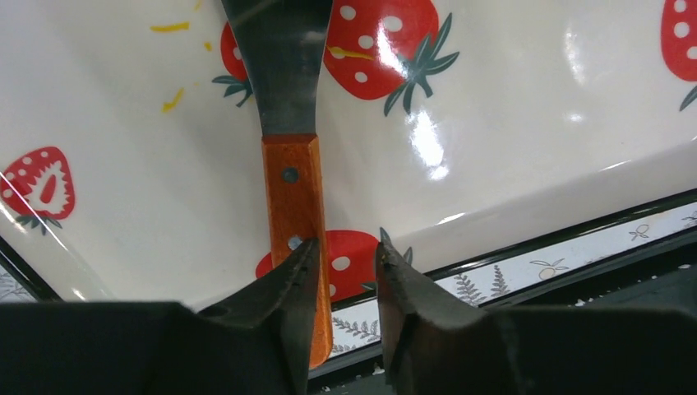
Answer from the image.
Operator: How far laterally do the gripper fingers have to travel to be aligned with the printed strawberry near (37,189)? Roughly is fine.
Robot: 6 inches to the left.
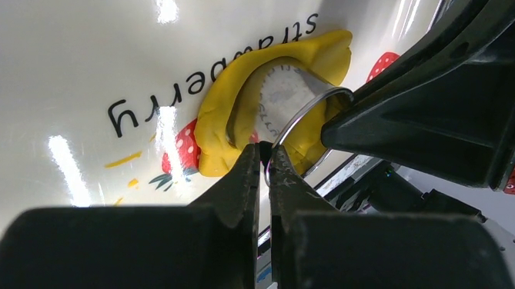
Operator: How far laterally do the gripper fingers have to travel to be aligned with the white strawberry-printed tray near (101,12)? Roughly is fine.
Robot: 2 inches to the left.
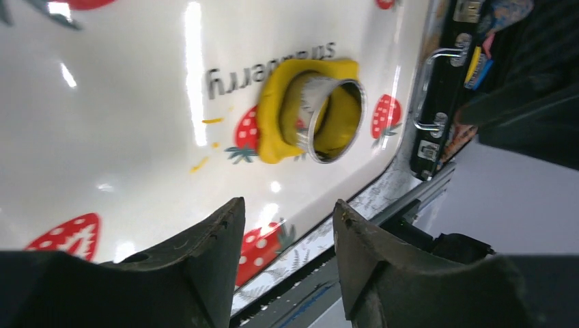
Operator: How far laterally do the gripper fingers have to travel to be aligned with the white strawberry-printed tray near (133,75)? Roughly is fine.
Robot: 3 inches to the left.
